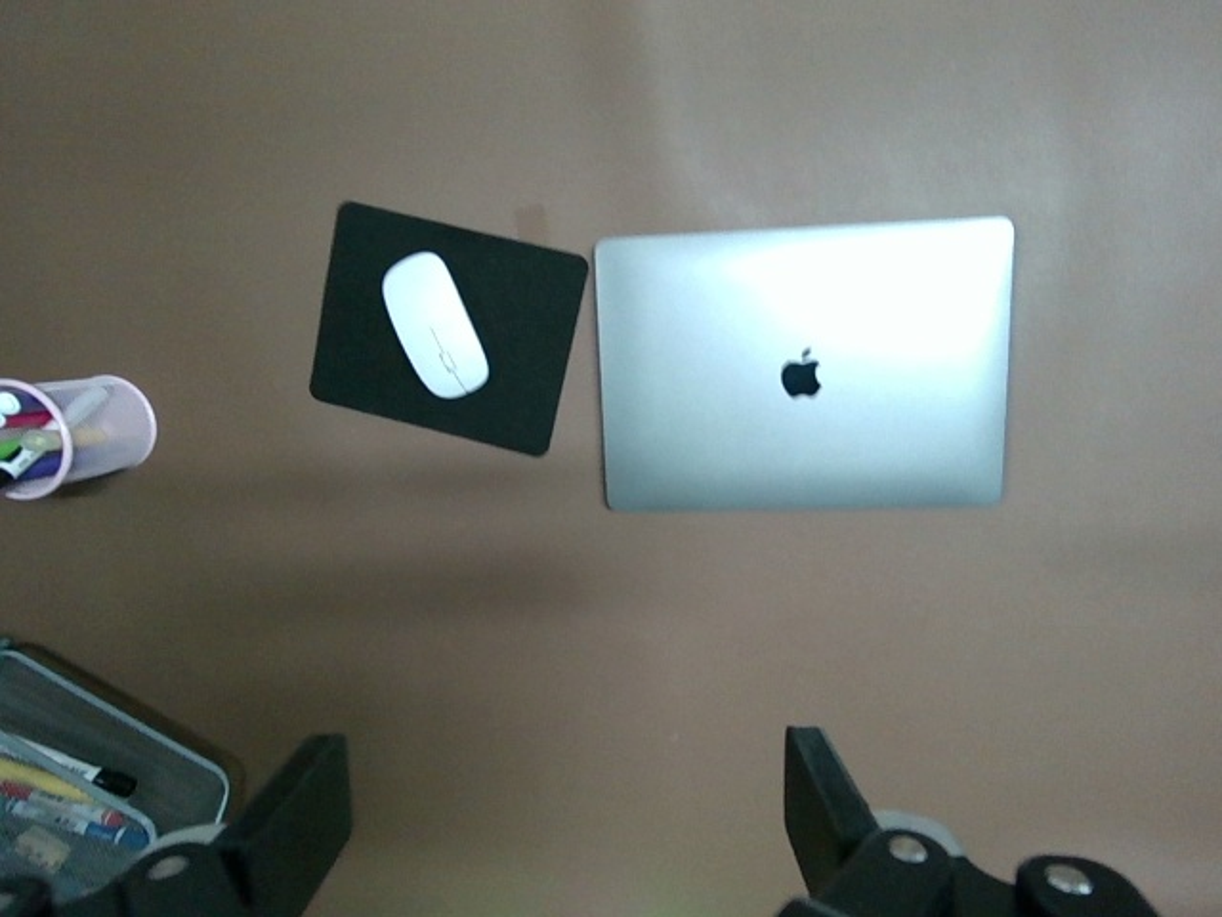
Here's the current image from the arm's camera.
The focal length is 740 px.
Prompt: What does the silver-grey laptop measure across (centimetres)?
Response: ~21.0 centimeters

Prompt: How long is the silver-grey laptop in actual size (centimetres)?
Response: ~30.3 centimeters

